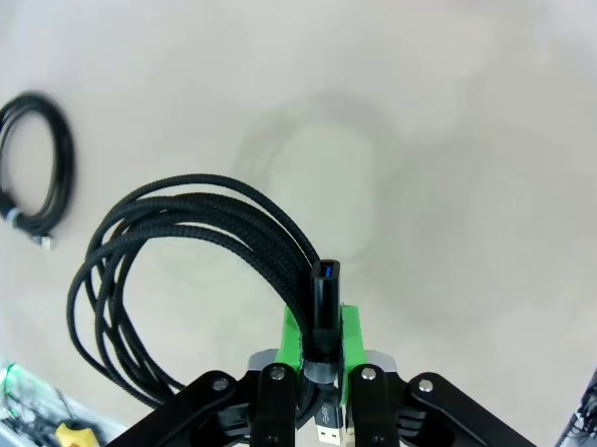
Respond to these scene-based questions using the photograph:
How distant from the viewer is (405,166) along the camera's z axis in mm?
244

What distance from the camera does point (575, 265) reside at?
22.9 cm

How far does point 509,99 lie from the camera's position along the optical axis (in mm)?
220

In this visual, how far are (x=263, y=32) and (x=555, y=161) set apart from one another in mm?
238

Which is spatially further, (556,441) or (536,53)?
(556,441)

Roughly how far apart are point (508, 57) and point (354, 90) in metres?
0.12

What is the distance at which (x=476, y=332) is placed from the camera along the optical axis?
0.835 ft

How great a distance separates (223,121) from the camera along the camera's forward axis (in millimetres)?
263

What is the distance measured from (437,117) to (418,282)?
120 millimetres

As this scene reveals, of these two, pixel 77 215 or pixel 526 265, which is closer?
pixel 526 265

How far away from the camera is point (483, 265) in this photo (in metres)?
0.24

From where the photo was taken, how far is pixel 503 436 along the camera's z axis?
71 mm

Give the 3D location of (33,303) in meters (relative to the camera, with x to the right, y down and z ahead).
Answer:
(-0.316, 0.093, 0.345)

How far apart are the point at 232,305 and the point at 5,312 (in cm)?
35.3

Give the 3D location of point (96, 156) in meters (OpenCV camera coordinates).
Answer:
(-0.182, -0.060, 0.290)

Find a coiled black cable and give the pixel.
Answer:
(192, 256)

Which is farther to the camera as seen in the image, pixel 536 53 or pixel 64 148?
pixel 64 148

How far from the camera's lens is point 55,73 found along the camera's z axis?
286 mm
